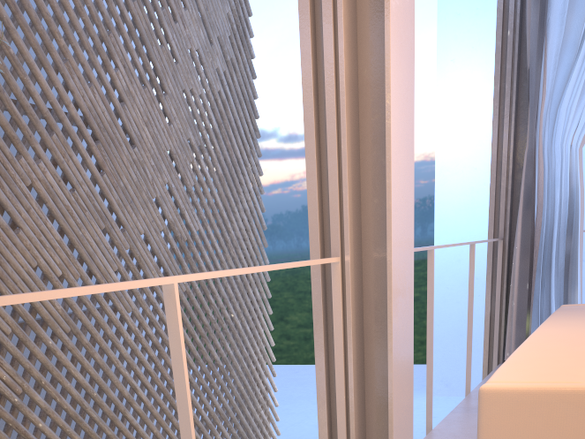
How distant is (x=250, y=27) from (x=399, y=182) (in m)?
4.25

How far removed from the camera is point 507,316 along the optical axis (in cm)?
319

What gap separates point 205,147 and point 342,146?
3261 millimetres

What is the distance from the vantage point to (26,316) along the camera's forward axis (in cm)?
284

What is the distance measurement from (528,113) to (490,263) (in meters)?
0.52

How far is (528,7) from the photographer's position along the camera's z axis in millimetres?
2975

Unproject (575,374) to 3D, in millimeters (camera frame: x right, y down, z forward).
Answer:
(329, 166, 857)

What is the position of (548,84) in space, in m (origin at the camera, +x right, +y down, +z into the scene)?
(0.93, -0.44, 3.14)

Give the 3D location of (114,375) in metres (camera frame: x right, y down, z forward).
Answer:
(-0.81, 0.65, 3.35)

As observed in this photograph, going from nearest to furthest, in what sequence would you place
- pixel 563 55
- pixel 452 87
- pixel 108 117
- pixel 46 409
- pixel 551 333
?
pixel 551 333 < pixel 46 409 < pixel 563 55 < pixel 108 117 < pixel 452 87

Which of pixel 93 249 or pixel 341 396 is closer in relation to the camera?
pixel 341 396

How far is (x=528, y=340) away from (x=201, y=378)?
3.29 meters

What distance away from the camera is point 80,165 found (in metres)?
3.37

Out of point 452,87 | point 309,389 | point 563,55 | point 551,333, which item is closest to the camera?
point 551,333

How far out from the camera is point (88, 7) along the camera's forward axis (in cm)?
366

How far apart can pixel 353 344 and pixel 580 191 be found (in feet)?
6.37

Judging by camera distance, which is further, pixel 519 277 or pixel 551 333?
pixel 519 277

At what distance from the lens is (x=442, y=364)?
31.0 feet

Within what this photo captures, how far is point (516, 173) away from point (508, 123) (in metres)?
0.18

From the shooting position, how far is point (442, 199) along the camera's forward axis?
9.55 meters

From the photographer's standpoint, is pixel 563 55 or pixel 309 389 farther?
pixel 309 389

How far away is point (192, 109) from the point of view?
4.57 meters

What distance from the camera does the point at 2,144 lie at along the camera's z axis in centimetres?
291
